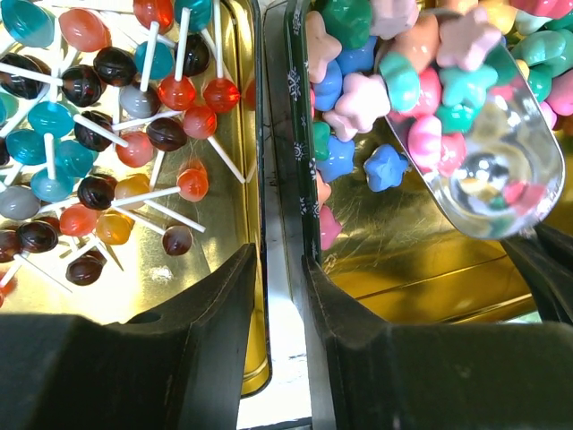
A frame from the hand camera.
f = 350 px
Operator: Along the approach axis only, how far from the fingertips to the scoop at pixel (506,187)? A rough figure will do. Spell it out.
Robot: Four centimetres.
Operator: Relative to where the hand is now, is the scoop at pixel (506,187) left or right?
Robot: Right.
